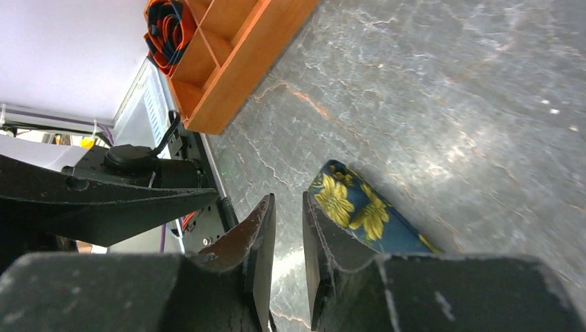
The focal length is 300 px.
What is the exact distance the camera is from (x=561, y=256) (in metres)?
0.168

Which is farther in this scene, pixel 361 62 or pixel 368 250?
pixel 361 62

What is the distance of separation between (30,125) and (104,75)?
170mm

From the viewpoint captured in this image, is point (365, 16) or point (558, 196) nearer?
point (558, 196)

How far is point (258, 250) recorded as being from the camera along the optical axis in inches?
3.20

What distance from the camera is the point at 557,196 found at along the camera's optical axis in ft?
0.562

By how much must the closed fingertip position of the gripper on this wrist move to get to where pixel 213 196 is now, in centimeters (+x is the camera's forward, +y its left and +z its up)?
(4.7, 4.9, -0.2)

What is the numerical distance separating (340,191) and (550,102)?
0.138 metres

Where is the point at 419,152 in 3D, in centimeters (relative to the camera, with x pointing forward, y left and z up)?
(22.4, -9.7, 1.1)

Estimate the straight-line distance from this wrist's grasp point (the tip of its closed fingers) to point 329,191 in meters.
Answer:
0.082

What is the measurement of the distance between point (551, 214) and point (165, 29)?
43.5 centimetres

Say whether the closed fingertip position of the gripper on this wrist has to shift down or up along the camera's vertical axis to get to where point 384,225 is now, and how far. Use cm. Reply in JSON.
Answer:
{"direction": "down", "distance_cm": 2.7}

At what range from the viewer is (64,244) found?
0.159m

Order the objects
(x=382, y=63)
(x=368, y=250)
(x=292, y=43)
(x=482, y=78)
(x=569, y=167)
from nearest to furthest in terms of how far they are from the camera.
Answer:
(x=368, y=250) < (x=569, y=167) < (x=482, y=78) < (x=382, y=63) < (x=292, y=43)

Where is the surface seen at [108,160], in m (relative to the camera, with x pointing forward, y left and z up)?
(0.304, 0.187, 0.007)

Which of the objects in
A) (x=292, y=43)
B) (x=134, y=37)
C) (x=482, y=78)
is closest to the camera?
(x=482, y=78)

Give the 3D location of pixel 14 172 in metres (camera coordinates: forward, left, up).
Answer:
(0.118, 0.110, -0.002)

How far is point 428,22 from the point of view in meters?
0.227

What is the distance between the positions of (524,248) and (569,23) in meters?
0.135

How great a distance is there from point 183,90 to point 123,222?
10.84 inches

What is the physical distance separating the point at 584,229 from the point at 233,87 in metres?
0.315

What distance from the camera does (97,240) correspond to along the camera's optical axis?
0.553 ft

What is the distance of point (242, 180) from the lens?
1.175 feet

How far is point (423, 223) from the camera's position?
21.9 centimetres

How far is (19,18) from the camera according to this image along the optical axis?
17.04 inches

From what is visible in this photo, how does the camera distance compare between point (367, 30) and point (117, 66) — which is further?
point (117, 66)

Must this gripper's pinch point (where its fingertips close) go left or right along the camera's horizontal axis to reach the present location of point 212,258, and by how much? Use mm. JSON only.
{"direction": "left", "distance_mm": 18}
